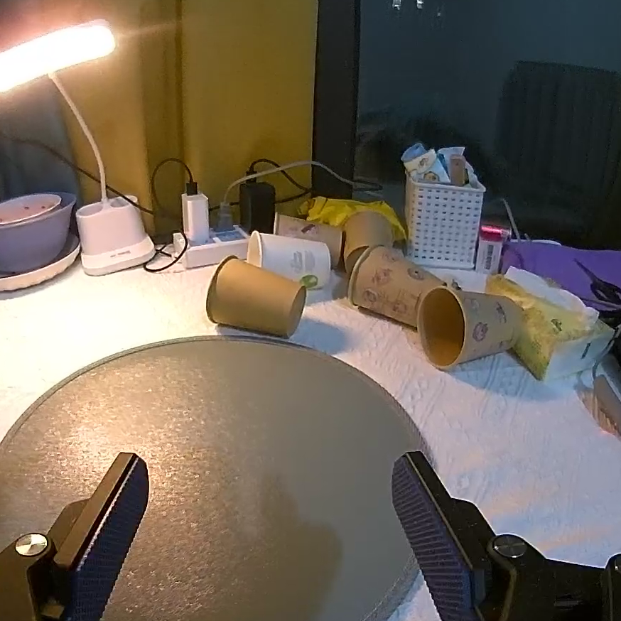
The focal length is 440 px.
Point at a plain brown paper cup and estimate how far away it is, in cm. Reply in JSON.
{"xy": [254, 298], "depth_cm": 40.4}
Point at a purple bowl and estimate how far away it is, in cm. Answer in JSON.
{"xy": [20, 247], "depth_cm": 49.6}
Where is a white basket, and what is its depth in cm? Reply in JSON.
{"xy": [443, 215], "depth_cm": 52.6}
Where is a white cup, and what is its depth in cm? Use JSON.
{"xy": [301, 260], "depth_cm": 47.1}
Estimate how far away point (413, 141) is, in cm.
64.3
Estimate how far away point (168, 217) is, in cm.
61.5
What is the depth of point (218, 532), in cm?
24.3
